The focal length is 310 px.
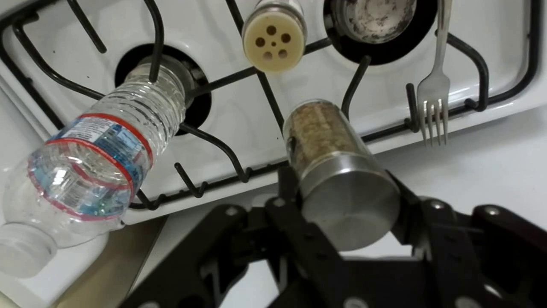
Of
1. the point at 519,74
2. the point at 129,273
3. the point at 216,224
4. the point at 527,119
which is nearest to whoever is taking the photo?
the point at 216,224

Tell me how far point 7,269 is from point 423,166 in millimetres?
361

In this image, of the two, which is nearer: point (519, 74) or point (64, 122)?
point (519, 74)

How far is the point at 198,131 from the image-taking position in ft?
0.973

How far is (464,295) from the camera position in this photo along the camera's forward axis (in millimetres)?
72

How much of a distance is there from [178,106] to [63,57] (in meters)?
0.135

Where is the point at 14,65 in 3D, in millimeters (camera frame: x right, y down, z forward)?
(-253, -87, 304)

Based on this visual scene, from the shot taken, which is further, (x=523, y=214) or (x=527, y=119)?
(x=527, y=119)

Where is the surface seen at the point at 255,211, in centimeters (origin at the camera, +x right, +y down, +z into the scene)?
(-0.8, 2.3, 12.9)

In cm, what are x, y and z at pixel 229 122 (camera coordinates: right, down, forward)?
(-5.1, -3.6, 34.4)

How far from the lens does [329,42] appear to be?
25.1 cm

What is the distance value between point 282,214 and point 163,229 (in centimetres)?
40.3

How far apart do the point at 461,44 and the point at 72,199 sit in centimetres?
29.2

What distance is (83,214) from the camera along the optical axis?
18.1 centimetres

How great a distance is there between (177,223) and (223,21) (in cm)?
29.7

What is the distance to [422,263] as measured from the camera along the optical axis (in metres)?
0.092

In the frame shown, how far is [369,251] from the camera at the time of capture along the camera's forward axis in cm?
31.7

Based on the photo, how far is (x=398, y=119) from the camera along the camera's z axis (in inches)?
12.80

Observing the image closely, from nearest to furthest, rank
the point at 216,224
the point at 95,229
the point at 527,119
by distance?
the point at 216,224 → the point at 95,229 → the point at 527,119

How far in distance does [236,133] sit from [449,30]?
9.07 inches

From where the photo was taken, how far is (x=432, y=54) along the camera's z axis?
0.974ft

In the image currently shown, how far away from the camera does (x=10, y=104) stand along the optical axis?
0.313 metres

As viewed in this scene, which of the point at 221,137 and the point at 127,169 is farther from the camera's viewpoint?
the point at 221,137
